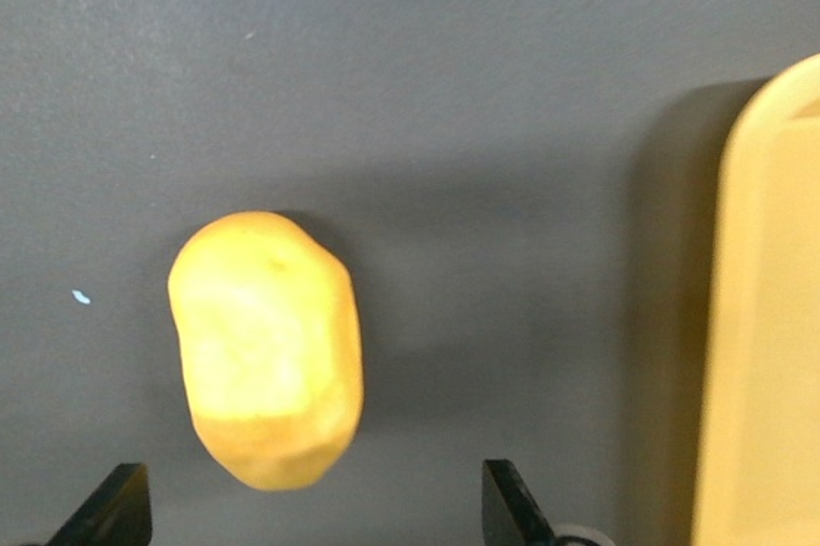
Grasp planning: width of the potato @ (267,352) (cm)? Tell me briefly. About 6 cm.
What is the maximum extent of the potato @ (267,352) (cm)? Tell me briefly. I make the potato @ (267,352) about 9 cm.
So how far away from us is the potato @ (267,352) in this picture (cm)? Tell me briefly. It's about 17 cm away.
